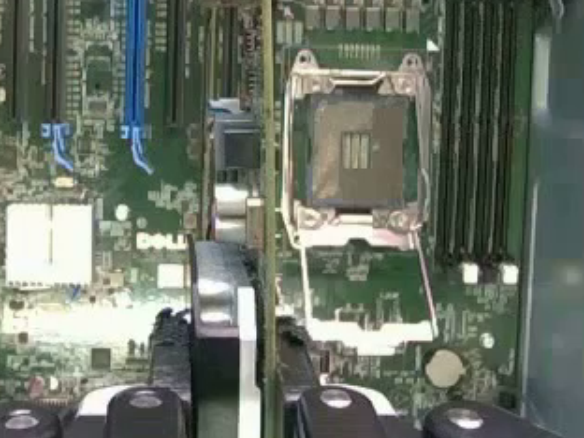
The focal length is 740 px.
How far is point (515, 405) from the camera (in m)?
0.39
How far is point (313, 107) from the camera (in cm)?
38.0
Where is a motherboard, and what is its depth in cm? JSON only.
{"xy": [94, 141], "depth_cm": 38.3}
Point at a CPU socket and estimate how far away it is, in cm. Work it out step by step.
Position in the image: (356, 122)
Edges: (354, 237), (357, 69)
Size in pixels = √((357 - 354)² + (237 - 69)²) = 168 px
True size ≈ 8.8 cm
Depth = focal length × true size / size in pixels = 740 × 8.8 / 168 = 38.8 cm
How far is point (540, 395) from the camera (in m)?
0.36
